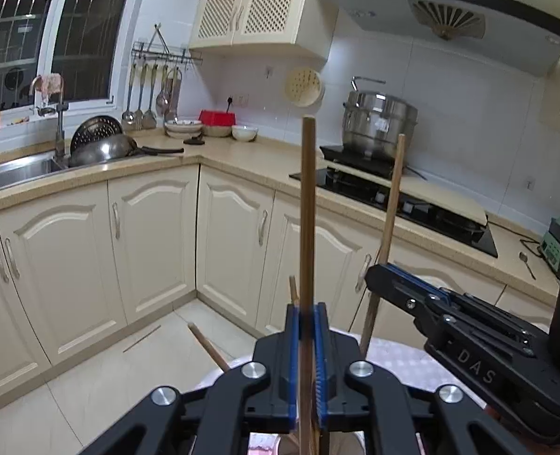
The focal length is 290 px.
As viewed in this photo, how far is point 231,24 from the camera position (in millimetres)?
1221

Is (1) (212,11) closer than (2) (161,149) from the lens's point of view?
No

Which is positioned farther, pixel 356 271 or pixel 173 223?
pixel 173 223

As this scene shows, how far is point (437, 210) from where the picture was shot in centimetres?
93.8

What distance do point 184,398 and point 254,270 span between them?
111.3cm

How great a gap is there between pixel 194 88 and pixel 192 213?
0.89 meters

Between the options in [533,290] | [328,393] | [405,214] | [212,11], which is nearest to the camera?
[328,393]

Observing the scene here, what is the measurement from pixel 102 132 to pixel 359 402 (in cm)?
132.7

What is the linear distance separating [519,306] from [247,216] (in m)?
1.00

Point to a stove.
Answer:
[404, 203]

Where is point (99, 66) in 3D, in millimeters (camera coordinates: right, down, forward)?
(-967, -854, 1131)

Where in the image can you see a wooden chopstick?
(309,217)

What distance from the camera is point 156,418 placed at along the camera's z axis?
5.7cm

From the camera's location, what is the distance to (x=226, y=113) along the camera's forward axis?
5.343 ft

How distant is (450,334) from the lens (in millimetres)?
101

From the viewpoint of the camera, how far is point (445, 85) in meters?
1.03

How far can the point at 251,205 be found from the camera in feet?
3.56

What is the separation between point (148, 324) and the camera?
125.1cm

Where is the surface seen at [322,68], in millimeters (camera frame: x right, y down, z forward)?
(208, -831, 1340)
